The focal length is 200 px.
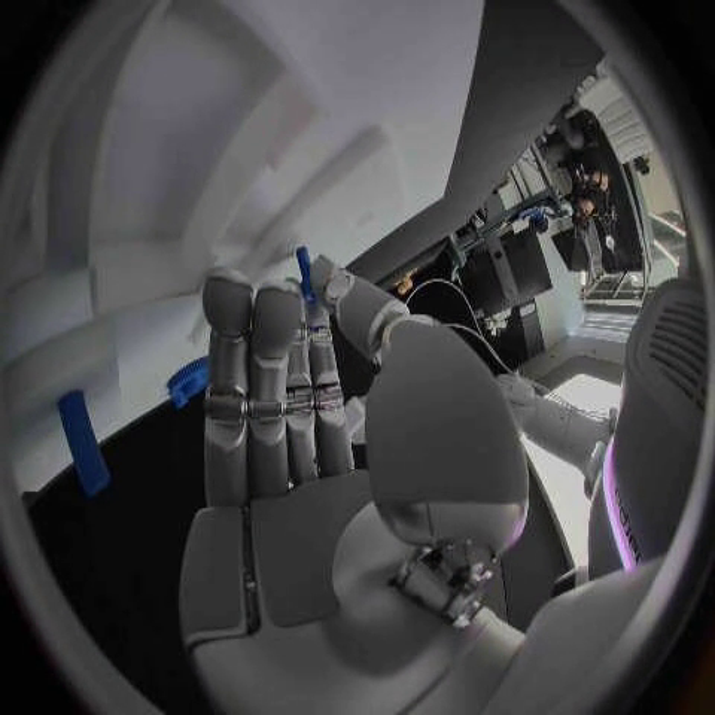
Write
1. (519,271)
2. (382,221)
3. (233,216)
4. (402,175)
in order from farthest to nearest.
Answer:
(519,271) > (382,221) > (402,175) > (233,216)

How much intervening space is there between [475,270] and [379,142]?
3.934ft

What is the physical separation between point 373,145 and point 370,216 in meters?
0.072

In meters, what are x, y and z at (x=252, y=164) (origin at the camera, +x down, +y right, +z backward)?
(-0.052, -0.033, -0.050)

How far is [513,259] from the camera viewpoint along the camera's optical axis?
0.795 meters

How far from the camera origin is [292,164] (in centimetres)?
6.1

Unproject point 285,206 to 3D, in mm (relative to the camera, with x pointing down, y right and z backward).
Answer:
(-56, -31, -80)

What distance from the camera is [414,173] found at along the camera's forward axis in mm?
112

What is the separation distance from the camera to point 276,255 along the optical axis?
0.115 meters

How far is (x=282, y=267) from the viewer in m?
0.134

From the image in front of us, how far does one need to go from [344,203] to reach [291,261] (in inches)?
2.09

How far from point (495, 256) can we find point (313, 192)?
1.158m

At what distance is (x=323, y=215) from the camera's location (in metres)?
0.105

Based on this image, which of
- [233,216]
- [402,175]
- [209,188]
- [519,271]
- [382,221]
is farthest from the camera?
[519,271]

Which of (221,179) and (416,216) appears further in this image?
(416,216)

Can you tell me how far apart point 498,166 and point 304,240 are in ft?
0.798

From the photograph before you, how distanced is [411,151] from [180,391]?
0.292m

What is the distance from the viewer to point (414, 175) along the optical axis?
0.113 m

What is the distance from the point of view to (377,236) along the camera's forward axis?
0.200 metres

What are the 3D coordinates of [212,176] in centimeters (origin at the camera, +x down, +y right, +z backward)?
(-4.5, -4.4, -4.4)

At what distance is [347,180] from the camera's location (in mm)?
87

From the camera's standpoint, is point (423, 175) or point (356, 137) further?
point (423, 175)
